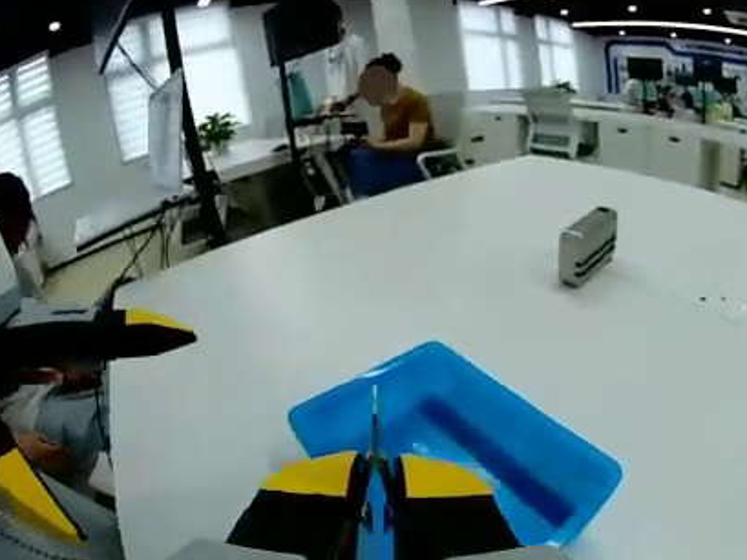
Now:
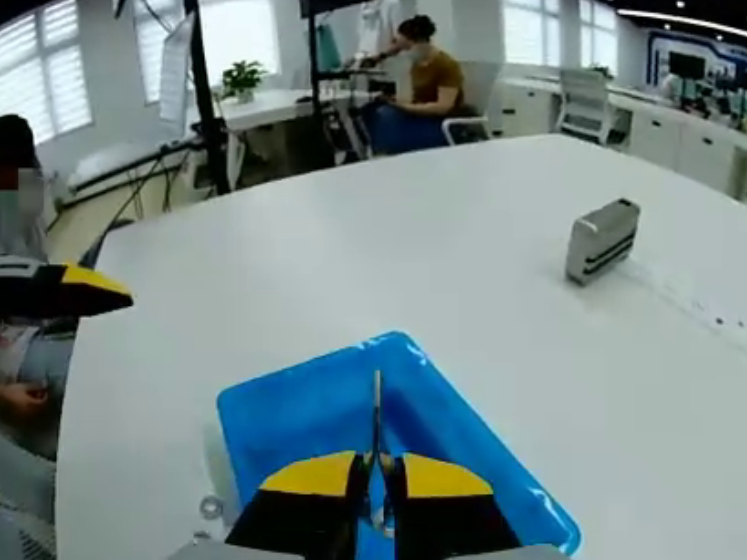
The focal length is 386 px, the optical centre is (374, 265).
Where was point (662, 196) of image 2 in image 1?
[638, 199]
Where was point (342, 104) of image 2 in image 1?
[318, 149]
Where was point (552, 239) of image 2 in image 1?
[542, 251]
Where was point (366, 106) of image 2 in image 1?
[341, 149]
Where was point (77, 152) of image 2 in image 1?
[65, 213]
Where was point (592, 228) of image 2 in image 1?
[578, 236]
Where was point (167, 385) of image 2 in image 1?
[215, 421]
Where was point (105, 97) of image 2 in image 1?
[82, 157]
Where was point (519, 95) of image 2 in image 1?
[486, 121]
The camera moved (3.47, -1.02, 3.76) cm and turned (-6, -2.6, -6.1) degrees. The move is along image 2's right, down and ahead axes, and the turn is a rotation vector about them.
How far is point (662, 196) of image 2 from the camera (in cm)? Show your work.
Same point in image 1: (638, 199)
Lens distortion: too large to triangulate
Estimated depth ≈ 56.7 cm
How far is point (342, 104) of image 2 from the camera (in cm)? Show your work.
Same point in image 1: (318, 149)
Lens distortion: too large to triangulate
Estimated depth ≈ 201.9 cm
